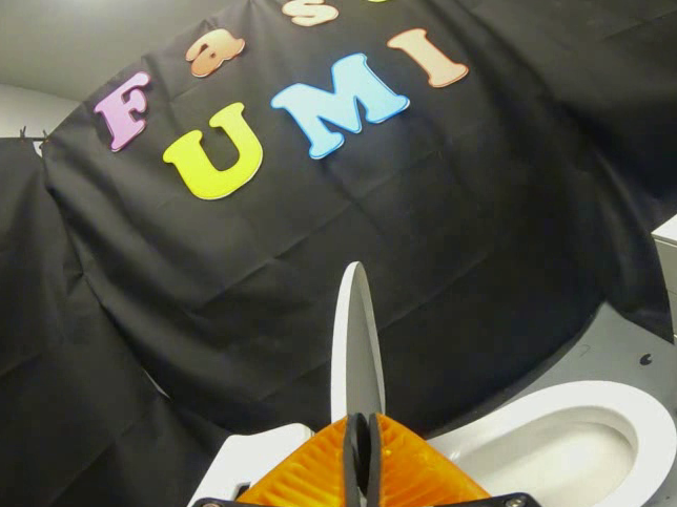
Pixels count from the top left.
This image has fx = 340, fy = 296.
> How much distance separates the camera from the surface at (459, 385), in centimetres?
102.4 centimetres
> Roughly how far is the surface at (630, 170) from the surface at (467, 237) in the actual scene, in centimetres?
59.5 centimetres
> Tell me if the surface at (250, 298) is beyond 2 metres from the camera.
no
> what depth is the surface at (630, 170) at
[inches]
28.7 inches
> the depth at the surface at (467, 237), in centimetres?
100.6 centimetres
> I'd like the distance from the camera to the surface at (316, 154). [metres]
0.991 metres
